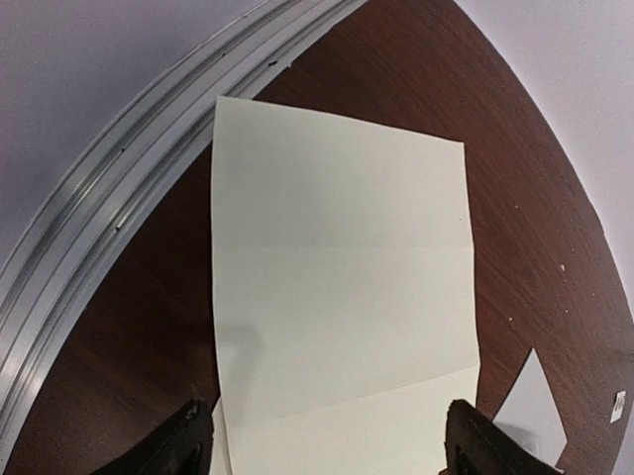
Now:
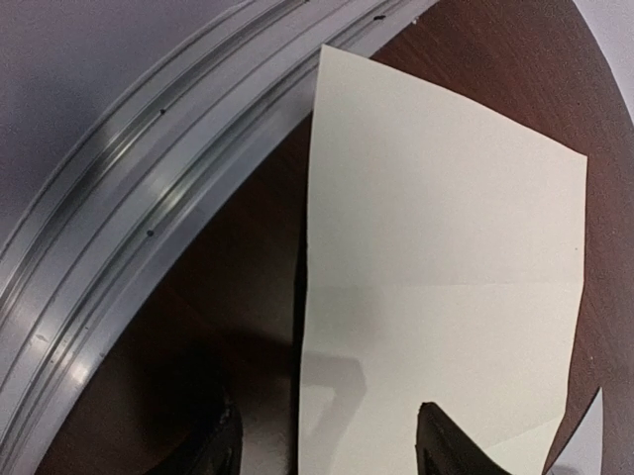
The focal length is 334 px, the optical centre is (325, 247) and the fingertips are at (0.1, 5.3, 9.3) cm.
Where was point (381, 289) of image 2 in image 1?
[280, 253]
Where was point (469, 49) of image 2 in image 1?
[338, 77]
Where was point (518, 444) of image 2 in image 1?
[432, 388]
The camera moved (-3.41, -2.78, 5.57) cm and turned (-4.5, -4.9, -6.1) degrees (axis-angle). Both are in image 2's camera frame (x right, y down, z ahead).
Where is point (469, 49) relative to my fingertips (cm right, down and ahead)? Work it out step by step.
Same point in image 1: (338, 77)
Lens distortion: too large to triangulate
Depth: about 13.8 cm
Right of the camera: about 7.3 cm
Down from the camera: about -10.0 cm
Offset = (right, down, depth) - fingertips = (7.3, -10.0, 13.8) - (0.1, 5.3, 9.3) = (7.2, -15.3, 4.5) cm
If I closed now, would that point be between the fingertips? no
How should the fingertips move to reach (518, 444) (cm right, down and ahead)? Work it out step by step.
Same point in image 1: (432, 388)
Lens distortion: too large to triangulate
Depth: about 16.3 cm
Right of the camera: about 12.3 cm
Down from the camera: about 12.6 cm
Offset = (right, down, depth) - fingertips = (12.3, 12.6, 16.3) - (0.1, 5.3, 9.3) = (12.2, 7.3, 7.0) cm
If I closed now, would that point be between the fingertips? no
